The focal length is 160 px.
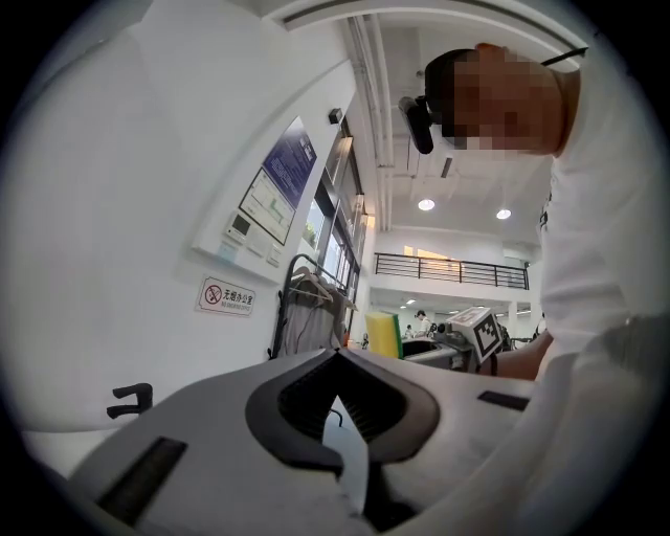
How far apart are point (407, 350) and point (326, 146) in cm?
136.7

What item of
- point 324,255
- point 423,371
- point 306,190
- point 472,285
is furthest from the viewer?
point 472,285

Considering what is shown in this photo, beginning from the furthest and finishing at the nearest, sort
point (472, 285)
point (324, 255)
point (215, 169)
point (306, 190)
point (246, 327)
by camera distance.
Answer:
point (472, 285) → point (324, 255) → point (306, 190) → point (246, 327) → point (215, 169)

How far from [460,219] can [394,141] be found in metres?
3.137

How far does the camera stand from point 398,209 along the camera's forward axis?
15.718 feet

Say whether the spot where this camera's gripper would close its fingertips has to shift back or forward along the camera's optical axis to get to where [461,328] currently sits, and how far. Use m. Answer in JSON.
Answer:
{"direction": "forward", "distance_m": 0.105}

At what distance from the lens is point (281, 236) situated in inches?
28.87

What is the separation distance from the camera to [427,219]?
449.7 cm

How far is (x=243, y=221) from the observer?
50.8 centimetres

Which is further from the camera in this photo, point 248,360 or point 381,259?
point 381,259

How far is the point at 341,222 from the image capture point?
236.6 centimetres

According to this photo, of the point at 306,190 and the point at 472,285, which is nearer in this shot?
the point at 306,190

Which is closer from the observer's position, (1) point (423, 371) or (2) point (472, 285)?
(1) point (423, 371)

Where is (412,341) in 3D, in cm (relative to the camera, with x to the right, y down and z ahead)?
(14.3, 13.7, 26.0)

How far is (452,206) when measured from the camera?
167.35 inches

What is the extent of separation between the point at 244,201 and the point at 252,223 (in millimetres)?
88

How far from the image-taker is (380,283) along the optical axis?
4.570 m

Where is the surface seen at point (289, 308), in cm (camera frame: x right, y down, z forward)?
(-28.5, 25.2, 94.8)

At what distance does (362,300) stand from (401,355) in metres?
3.967

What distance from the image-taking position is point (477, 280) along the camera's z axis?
380.0 centimetres

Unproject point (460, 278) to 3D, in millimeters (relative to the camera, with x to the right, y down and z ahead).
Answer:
(3676, 333, 3983)

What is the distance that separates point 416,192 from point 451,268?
8.239 ft

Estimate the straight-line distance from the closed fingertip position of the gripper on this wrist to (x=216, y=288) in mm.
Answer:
566

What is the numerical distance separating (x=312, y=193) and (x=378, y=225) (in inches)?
174.29

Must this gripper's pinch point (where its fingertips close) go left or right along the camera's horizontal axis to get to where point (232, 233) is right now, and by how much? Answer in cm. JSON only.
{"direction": "left", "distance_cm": 35.2}

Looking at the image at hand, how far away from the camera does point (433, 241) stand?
4.531 m

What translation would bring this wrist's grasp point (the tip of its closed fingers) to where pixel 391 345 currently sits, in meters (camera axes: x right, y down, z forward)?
(0.069, 0.056, 0.091)
